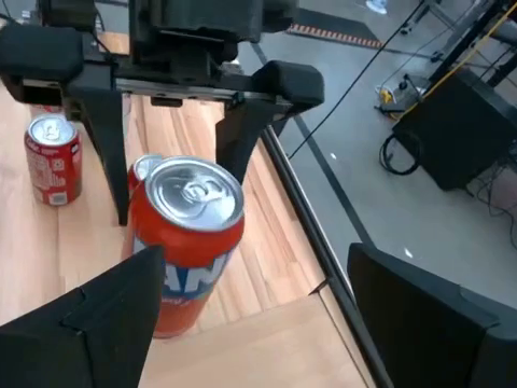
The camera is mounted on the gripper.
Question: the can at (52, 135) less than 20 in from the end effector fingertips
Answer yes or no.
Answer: yes

